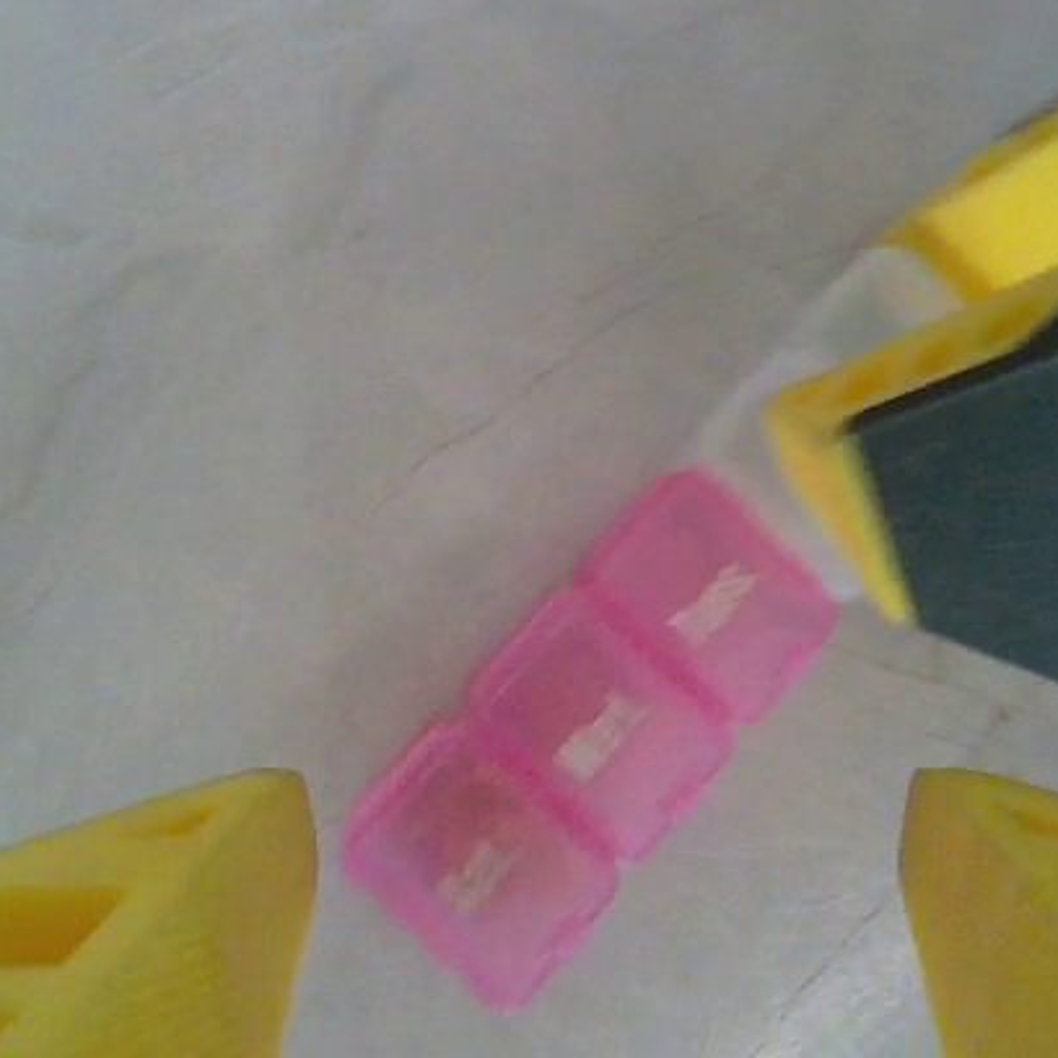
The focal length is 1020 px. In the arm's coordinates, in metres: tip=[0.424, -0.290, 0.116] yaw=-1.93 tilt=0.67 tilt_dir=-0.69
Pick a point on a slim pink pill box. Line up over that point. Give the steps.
Slim pink pill box: at (582, 709)
Going straight down, the gripper lands at: (494, 740)
Gap right in the picture ≈ 0.014 m
Gap up in the picture ≈ 0.004 m
Picture right, in the arm's axes = (cos(yaw), sin(yaw)) = (cos(-1.93), sin(-1.93)) = (-0.352, -0.936)
Picture up, in the arm's axes = (-sin(yaw), cos(yaw)) = (0.936, -0.352)
Move = gap right × picture right + gap up × picture up = 0.014 × (-0.352, -0.936) + 0.004 × (0.936, -0.352) = (-0.001, -0.015) m
New position = tip + move = (0.424, -0.290) + (-0.001, -0.015) = (0.423, -0.305) m
Distance to move = √((-0.001)² + (-0.015)²) = 0.015 m
Lined up before the move (within 0.02 m)? 0.015 < 0.02, so yes
